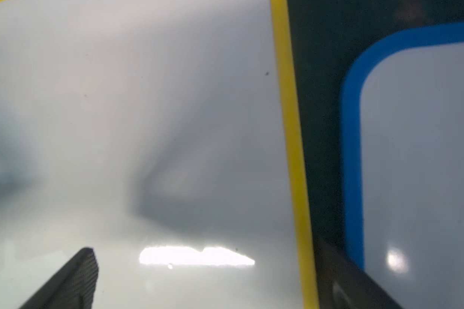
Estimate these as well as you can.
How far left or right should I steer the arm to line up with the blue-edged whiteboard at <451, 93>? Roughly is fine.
right by 8 cm

